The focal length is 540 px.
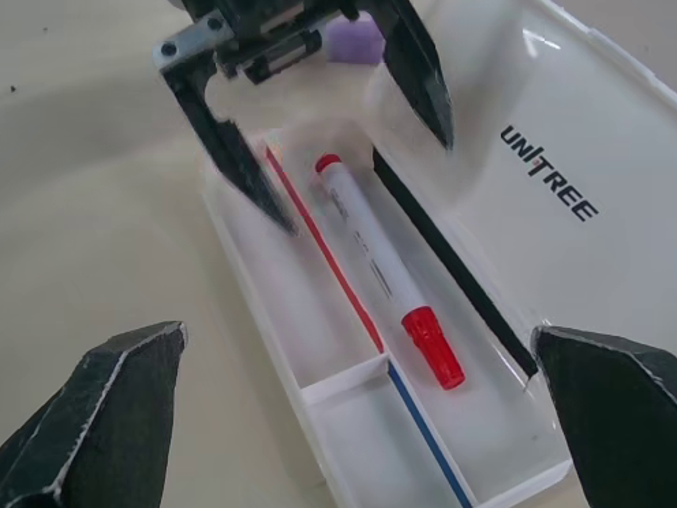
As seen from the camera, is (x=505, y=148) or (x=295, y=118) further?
(x=295, y=118)

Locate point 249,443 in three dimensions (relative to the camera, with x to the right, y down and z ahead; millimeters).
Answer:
(-33, 69, 193)

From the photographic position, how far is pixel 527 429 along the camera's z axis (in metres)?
0.19

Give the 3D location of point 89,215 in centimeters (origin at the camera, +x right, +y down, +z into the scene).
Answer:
(-12.2, -1.9, 26.1)

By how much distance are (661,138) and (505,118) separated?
0.06 metres

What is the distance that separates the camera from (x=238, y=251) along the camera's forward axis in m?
0.24

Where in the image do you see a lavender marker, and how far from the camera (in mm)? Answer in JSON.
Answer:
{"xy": [361, 45], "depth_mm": 324}

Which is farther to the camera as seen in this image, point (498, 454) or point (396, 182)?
point (396, 182)

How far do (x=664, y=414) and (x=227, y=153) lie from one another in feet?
0.59

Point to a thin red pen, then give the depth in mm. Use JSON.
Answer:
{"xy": [392, 271], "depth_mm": 224}

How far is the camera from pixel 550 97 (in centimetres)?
21.1

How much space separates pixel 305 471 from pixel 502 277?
4.23 inches

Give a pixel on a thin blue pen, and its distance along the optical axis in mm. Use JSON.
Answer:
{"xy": [427, 433], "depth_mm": 188}

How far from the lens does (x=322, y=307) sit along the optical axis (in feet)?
0.74

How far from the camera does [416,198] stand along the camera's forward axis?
0.24m

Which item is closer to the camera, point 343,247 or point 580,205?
point 580,205

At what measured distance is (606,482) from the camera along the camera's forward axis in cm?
8.1

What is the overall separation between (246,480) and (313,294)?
0.264 ft

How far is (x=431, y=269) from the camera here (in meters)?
0.23

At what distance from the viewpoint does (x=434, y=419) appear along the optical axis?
195 millimetres
